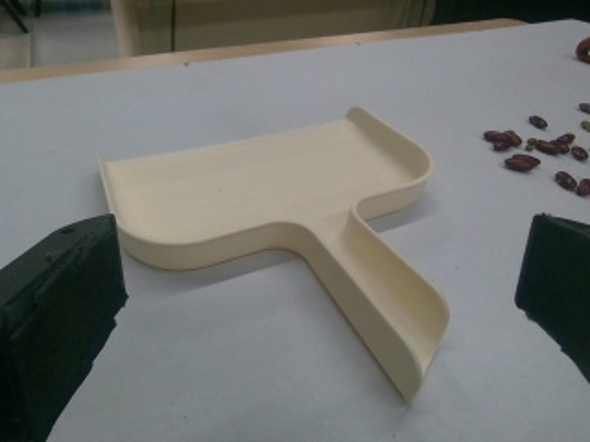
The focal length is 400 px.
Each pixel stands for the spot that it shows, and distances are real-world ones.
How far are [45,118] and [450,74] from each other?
359 mm

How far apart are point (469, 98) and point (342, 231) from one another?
228 millimetres

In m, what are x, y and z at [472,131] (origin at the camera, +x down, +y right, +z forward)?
(-0.066, 0.132, 0.302)

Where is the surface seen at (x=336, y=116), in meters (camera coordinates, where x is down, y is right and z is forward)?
(-0.079, 0.031, 0.307)

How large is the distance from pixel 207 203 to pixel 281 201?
0.128 feet

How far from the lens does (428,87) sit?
365 millimetres

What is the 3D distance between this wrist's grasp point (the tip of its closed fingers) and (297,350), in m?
0.059

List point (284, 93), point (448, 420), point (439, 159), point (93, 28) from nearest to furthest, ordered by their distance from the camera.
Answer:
point (448, 420) < point (439, 159) < point (284, 93) < point (93, 28)

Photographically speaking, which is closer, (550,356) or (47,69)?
(550,356)

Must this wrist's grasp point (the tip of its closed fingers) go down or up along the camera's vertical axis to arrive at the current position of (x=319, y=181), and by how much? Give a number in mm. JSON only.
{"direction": "up", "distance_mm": 25}

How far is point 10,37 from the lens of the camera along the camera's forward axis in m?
2.558

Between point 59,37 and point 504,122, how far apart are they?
9.961ft

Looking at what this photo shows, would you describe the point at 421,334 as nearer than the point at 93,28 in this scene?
Yes

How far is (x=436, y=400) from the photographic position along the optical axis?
0.452 feet

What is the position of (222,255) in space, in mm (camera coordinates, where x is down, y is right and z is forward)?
(15, -33, 177)

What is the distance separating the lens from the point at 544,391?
5.67 inches

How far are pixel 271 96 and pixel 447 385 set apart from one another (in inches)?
10.03

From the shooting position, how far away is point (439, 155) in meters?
0.270

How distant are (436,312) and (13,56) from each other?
2922 mm

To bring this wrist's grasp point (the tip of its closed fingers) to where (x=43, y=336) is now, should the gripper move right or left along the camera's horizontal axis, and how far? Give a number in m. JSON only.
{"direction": "left", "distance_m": 0.045}

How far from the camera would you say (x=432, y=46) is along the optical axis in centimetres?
47.0

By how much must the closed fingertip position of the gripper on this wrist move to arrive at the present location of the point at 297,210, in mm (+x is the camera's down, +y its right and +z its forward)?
(-7, -3, 99)

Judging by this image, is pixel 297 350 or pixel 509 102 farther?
pixel 509 102

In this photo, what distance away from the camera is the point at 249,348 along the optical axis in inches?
5.80

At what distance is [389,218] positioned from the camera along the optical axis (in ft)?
0.701

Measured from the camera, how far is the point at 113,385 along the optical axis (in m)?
0.132

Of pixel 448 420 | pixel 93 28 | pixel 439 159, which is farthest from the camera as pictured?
pixel 93 28
